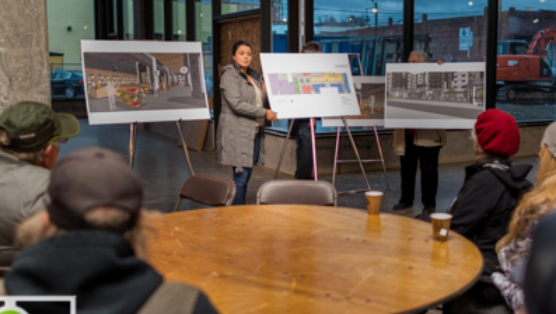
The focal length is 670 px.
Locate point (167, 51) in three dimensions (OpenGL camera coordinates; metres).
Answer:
(-1.02, 0.98, -6.29)

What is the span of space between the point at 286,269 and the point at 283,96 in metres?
4.10

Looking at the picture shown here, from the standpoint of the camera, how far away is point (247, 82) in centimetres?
605

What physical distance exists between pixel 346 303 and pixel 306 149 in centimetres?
521

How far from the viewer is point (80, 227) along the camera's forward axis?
1.26 meters

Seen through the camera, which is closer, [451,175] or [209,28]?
[451,175]

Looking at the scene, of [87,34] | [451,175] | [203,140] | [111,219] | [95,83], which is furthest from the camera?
[87,34]

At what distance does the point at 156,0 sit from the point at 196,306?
13.2 metres

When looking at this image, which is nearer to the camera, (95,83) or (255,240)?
(255,240)

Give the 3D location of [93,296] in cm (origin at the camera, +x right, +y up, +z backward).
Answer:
(-31, -24, -116)

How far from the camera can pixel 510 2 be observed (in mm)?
9563

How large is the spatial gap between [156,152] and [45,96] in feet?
18.0

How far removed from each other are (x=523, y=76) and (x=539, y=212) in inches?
318

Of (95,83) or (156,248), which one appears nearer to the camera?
(156,248)

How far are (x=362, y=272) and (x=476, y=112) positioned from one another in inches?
193

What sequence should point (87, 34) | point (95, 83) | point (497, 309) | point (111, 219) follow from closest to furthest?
point (111, 219), point (497, 309), point (95, 83), point (87, 34)

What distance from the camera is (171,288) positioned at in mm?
1224

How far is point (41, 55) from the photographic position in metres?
5.28

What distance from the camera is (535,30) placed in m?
9.82

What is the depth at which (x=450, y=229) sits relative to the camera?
2856 millimetres

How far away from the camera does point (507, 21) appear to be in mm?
9573

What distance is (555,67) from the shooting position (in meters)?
10.1

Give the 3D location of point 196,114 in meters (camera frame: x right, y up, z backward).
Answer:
(-0.75, 0.40, -6.30)
